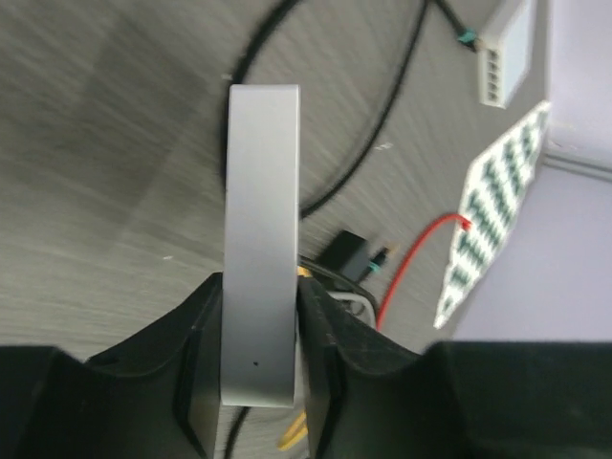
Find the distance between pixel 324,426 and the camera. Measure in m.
roughly 0.070 m
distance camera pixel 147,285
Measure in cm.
roughly 22.1 cm
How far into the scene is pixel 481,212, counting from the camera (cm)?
roughly 70.4 cm
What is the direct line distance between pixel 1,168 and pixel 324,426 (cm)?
roughly 15.1 cm
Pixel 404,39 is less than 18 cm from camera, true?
no
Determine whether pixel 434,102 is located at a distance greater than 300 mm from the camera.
yes
